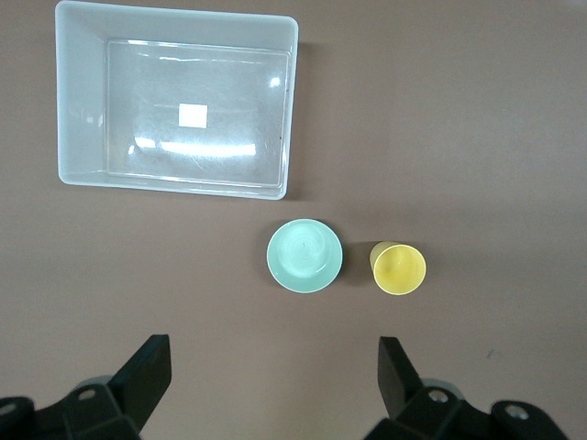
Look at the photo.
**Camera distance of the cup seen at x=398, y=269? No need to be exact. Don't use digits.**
Twenty-three inches

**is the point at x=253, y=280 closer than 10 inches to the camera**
No

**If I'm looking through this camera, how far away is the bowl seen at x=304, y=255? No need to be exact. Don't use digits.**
Twenty-four inches

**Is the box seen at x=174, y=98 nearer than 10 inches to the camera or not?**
No

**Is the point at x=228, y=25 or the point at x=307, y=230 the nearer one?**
The point at x=228, y=25

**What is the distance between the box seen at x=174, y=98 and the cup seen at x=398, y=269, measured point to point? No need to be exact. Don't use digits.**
Eighteen inches

